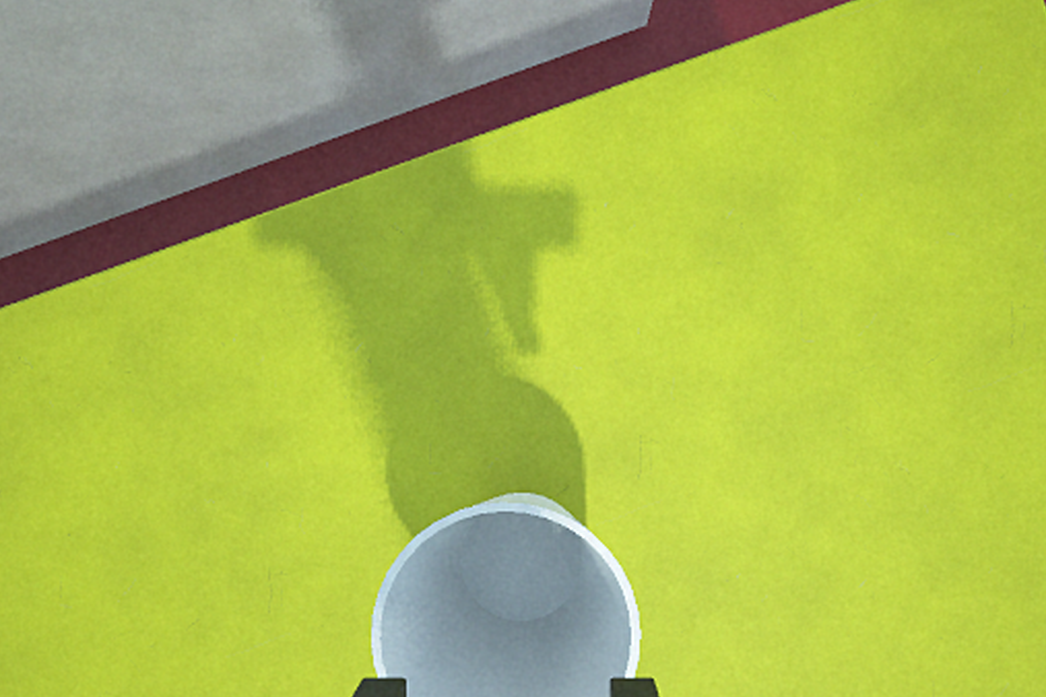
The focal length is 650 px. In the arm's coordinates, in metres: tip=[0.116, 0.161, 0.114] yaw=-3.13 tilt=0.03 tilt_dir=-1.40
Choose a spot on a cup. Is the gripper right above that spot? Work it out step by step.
Cup: pixel (506, 632)
Spot straight below the gripper: (534, 521)
Gap right in the picture ≈ -0.013 m
Gap up in the picture ≈ -0.049 m
Picture right, in the arm's axes = (cos(yaw), sin(yaw)) = (cos(-3.13), sin(-3.13)) = (-1.000, -0.012)
Picture up, in the arm's axes = (-sin(yaw), cos(yaw)) = (0.012, -1.000)
Move = gap right × picture right + gap up × picture up = -0.013 × (-1.000, -0.012) + (-0.049) × (0.012, -1.000) = (0.012, 0.049) m
Target = tip + move = (0.116, 0.161) + (0.012, 0.049) = (0.128, 0.210) m
Distance to move = √(0.012² + 0.049²) = 0.050 m
Lined up (within 0.02 m)? 0.050 ≥ 0.02, so no
